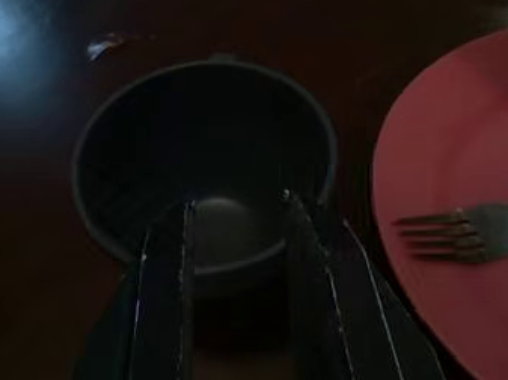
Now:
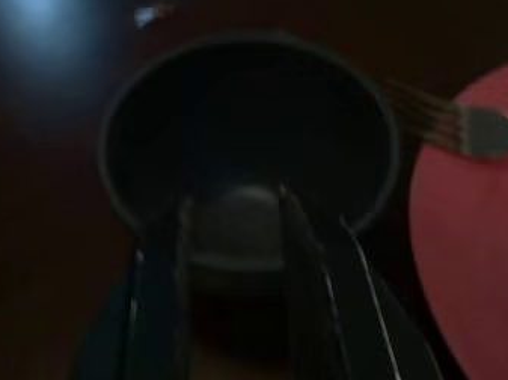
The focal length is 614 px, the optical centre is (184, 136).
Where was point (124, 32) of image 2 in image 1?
[79, 65]
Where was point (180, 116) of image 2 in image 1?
[142, 143]
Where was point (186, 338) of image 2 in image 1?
on the gripper
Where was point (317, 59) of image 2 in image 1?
[257, 76]
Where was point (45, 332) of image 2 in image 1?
[47, 358]
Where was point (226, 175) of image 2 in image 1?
[192, 189]
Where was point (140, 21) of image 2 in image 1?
[93, 53]
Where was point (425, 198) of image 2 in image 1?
[371, 185]
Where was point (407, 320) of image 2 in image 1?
on the gripper
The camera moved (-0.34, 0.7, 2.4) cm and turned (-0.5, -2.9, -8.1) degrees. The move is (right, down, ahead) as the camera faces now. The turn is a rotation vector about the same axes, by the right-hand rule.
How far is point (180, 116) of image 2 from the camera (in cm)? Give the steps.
Match in image 1: (142, 143)
Lens distortion: small
Corrected for the turn = (142, 143) rotated by (0.5, 2.9, 8.1) degrees = (173, 134)
Parallax in y = 134 - 116 = 18 px
Pixels from centre = 134 - 136 = -2 px
Depth = (focal length * move down - pixels from centre * move ahead) / parallax = (614 * 0.7 - (-2) * 2.4) / 18 = (429.8 - (-4.8)) / 18 = 434.6 / 18 = 24.1 cm
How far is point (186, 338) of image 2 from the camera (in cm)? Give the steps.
Match in image 1: it moves with the camera, so can't triangulate
Depth: about 7.5 cm
